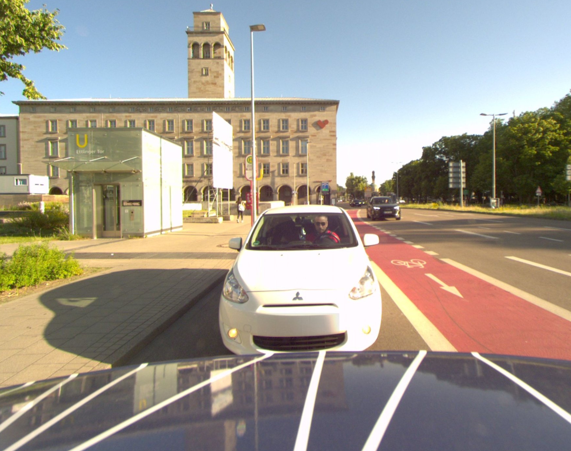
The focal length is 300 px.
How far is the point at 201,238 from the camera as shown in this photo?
13.0m

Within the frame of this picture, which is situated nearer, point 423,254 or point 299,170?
point 423,254

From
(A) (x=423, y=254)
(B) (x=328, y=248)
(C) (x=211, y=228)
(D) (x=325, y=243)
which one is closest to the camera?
(B) (x=328, y=248)

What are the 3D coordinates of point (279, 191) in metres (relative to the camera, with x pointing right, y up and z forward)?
(-0.78, 6.53, 56.36)

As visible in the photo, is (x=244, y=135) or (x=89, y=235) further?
(x=244, y=135)

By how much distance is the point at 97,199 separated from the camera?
1258cm

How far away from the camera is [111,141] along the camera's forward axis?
12.0 meters

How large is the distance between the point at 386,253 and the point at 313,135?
49.2m

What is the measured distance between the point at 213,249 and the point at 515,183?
62092 mm

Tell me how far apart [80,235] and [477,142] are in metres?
78.1

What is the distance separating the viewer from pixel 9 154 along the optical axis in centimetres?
6511

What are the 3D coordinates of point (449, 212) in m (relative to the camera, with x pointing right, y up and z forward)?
(15.78, 1.24, 26.55)

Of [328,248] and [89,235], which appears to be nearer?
[328,248]

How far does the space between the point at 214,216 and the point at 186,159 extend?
131 ft

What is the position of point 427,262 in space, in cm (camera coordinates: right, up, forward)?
(363, -94, 719)

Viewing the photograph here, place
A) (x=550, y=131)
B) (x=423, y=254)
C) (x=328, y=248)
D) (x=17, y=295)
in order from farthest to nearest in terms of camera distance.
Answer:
1. (x=550, y=131)
2. (x=423, y=254)
3. (x=17, y=295)
4. (x=328, y=248)

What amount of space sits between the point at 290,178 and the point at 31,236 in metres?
44.3

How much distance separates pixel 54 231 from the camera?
15.6 metres

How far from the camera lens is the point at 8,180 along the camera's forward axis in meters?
49.7

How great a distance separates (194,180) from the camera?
2280 inches

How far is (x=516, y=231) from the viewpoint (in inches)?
467

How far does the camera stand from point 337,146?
54.4 metres

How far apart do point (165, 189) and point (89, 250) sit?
4263mm
